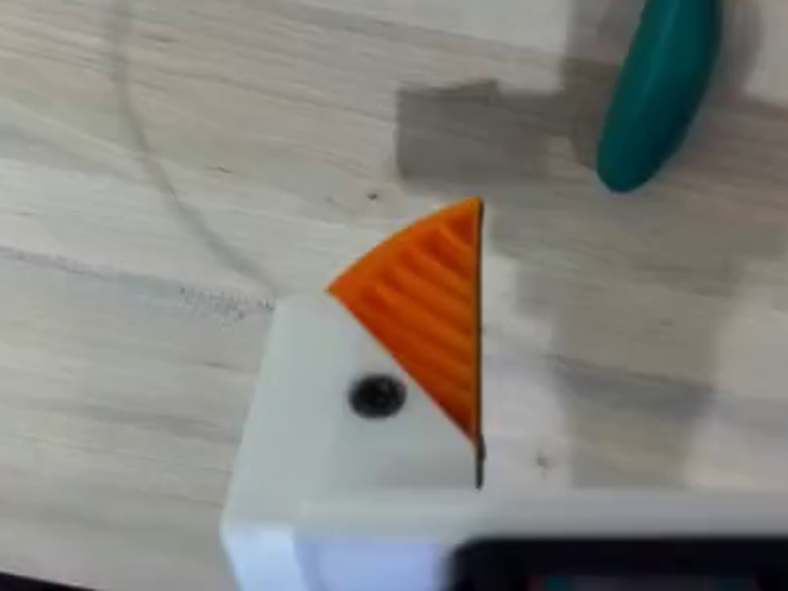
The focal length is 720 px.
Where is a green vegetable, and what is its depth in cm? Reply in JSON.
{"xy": [662, 69], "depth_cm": 26.8}
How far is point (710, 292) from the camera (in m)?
0.317
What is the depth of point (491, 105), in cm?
30.4
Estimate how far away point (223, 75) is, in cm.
31.1
